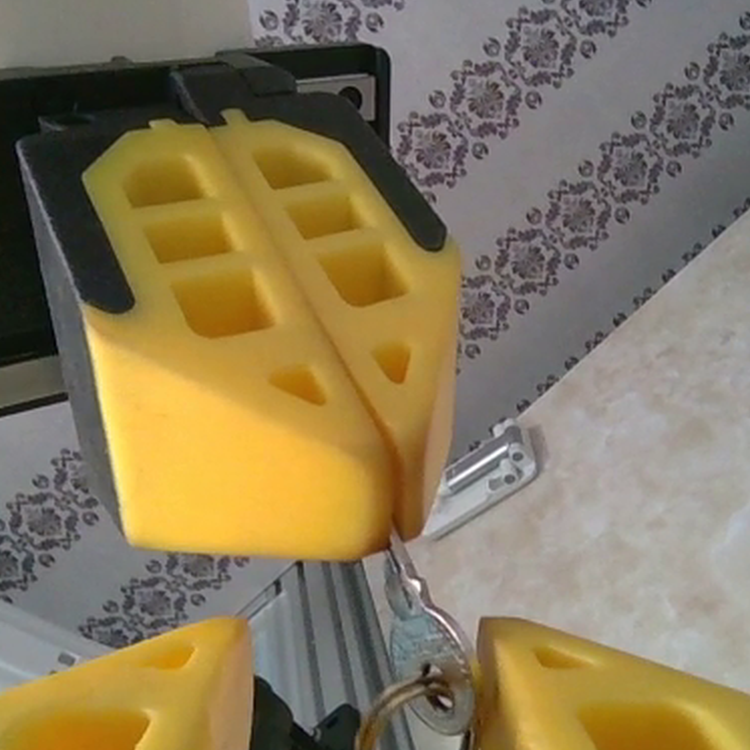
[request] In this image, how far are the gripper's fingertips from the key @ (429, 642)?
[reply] 9 millimetres
